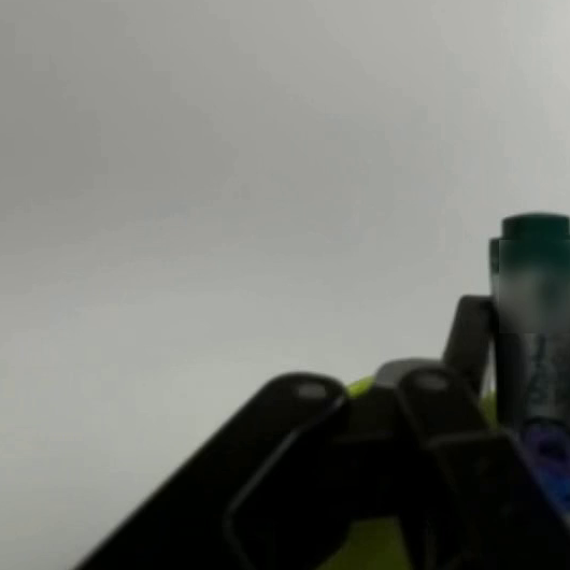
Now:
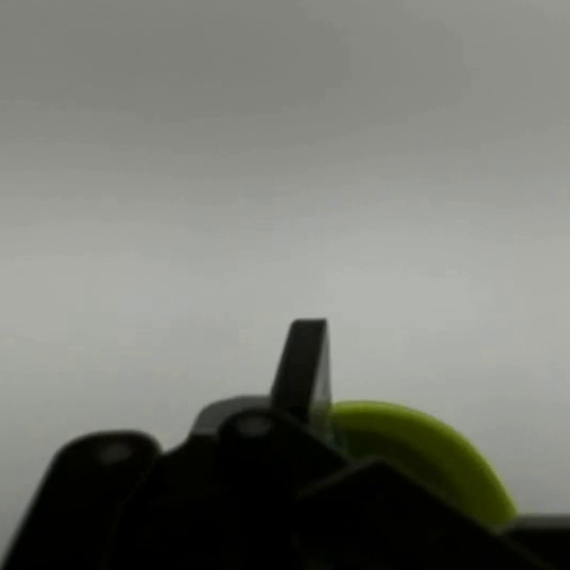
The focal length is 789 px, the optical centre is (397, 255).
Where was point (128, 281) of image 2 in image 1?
[23, 329]
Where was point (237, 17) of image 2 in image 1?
[65, 17]
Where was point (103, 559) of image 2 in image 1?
on the gripper
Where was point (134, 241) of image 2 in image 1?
[17, 283]
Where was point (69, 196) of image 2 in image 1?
out of view
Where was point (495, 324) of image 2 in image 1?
[416, 284]
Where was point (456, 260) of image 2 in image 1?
[364, 230]
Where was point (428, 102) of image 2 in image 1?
[292, 77]
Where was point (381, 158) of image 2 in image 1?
[261, 142]
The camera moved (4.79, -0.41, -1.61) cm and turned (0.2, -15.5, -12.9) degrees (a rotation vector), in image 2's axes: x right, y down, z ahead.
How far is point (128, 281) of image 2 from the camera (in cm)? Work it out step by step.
Same point in image 1: (23, 329)
Lens distortion: small
With the camera's turn undone = (23, 329) rotated by (-0.2, 15.5, 12.9) degrees = (252, 270)
Disparity in x = 252 - 128 = 124 px
Pixels from centre = 252 - 397 = -145 px
Depth = (focal length · move right - pixels from centre · move ahead) / disparity = (789 · 4.79 - (-145) · (-1.61)) / 124 = (3779.31 - 233.45) / 124 = 3545.86 / 124 = 28.6 cm
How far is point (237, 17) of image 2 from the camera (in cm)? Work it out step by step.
Same point in image 1: (65, 17)
Lens distortion: small
With the camera's turn undone = (65, 17) rotated by (-0.2, 15.5, 12.9) degrees = (350, -6)
Disparity in x = 350 - 237 = 113 px
Pixels from centre = 350 - 397 = -47 px
Depth = (focal length · move right - pixels from centre · move ahead) / disparity = (789 · 4.79 - (-47) · (-1.61)) / 113 = (3779.31 - 75.67) / 113 = 3703.64 / 113 = 32.8 cm
